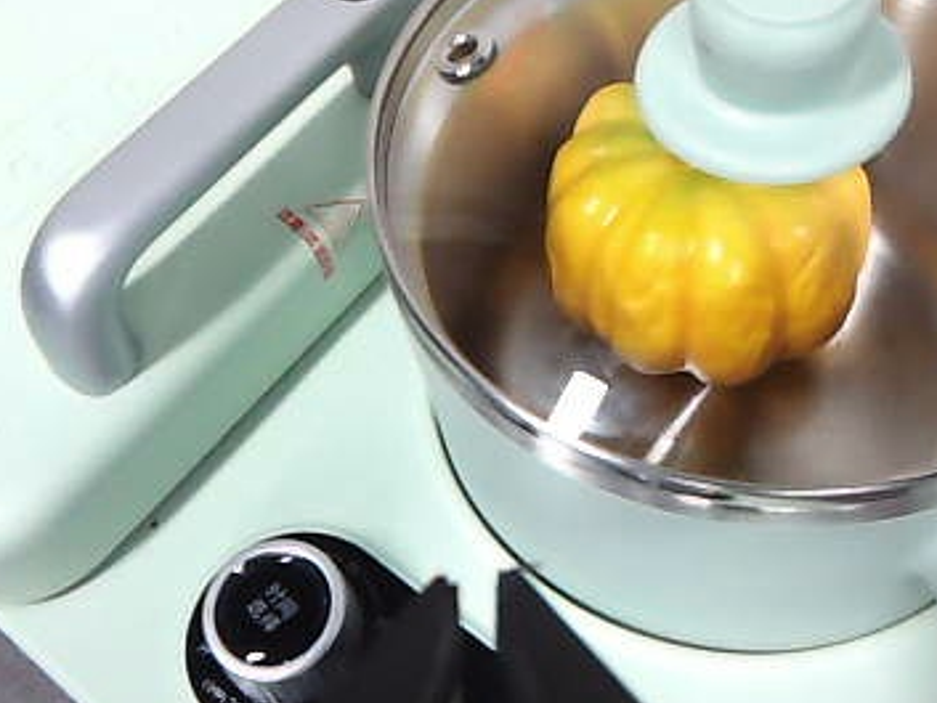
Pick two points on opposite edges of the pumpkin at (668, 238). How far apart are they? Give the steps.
Actual size ≈ 7.7 cm
Opposite edges: (547, 194), (851, 305)
Apparent size = √((851 - 547)² + (305 - 194)²) = 324 px
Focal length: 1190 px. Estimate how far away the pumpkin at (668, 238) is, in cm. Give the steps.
Distance from the camera = focal length × actual size / apparent size = 1190 × 7.7 / 324 = 28.3 cm
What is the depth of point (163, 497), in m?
0.301
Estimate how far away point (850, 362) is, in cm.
29.6
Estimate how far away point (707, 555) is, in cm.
22.2
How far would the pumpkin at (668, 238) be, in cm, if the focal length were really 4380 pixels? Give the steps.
Distance from the camera = focal length × actual size / apparent size = 4380 × 7.7 / 324 = 104.1 cm
